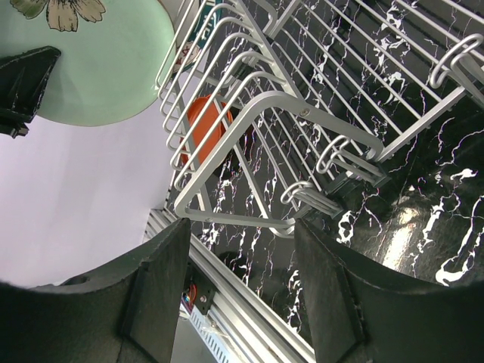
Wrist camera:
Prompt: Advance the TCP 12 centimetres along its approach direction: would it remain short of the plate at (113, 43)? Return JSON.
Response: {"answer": true}

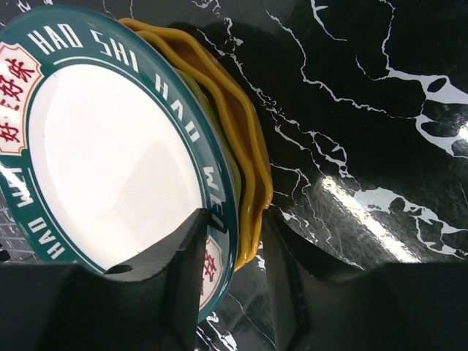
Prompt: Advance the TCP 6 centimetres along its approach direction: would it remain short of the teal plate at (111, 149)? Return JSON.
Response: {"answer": false}

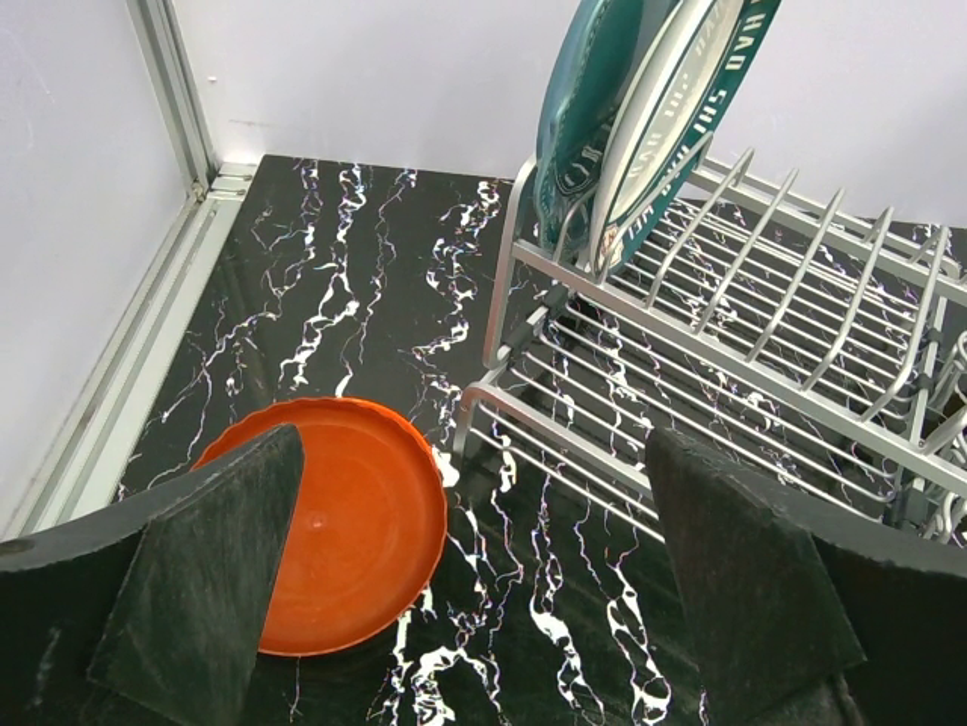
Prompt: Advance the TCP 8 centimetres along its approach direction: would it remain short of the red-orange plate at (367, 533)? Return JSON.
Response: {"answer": true}

